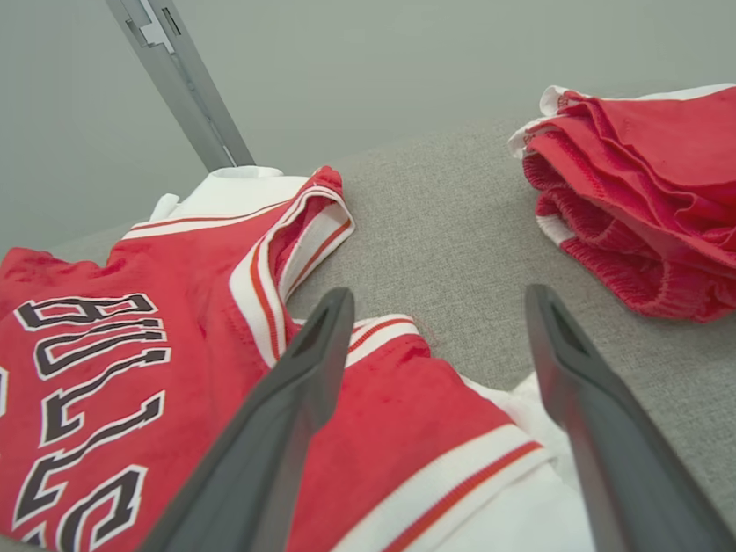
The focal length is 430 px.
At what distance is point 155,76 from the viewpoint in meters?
0.630

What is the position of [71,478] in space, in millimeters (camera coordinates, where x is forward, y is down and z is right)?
(179, 78, -113)

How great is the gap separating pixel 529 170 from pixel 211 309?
0.181 m

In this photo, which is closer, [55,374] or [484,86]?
[55,374]

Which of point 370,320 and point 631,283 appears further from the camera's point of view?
point 370,320

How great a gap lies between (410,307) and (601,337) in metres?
0.086

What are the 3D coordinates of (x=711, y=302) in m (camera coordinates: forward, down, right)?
(0.147, 0.010, 0.128)

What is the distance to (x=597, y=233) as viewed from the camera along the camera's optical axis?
0.591 feet

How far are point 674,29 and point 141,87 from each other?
2.668 feet

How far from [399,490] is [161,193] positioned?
0.735 m

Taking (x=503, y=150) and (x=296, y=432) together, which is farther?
(x=503, y=150)

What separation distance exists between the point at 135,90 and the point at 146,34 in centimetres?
7.9

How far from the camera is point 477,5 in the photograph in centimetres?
59.4

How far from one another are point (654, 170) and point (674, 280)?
0.045 metres

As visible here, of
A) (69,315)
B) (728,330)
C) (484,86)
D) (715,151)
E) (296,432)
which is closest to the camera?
(296,432)

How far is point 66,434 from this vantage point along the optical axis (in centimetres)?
19.7

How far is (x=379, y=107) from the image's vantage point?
0.678 m

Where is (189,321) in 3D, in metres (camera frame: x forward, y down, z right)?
(0.237, 0.023, -0.091)

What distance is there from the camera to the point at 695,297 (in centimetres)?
14.5

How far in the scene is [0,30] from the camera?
0.581m

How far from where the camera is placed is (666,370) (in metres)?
0.149

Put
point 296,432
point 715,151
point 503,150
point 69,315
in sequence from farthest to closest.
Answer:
point 503,150, point 69,315, point 715,151, point 296,432

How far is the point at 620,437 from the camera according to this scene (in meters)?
0.064
